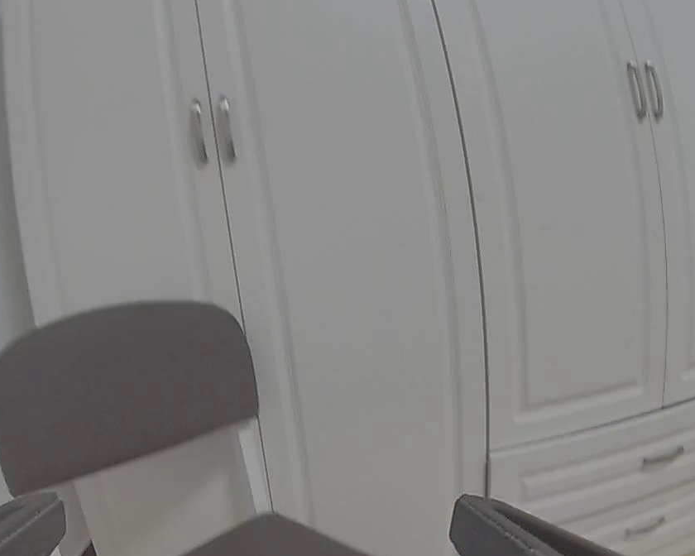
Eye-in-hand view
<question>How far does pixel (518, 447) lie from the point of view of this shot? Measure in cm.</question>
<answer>74.5cm</answer>
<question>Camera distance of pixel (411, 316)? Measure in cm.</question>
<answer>70.9cm</answer>
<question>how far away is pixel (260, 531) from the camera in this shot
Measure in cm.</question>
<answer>57.4cm</answer>
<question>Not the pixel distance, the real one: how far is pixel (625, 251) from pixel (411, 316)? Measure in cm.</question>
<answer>42.2cm</answer>
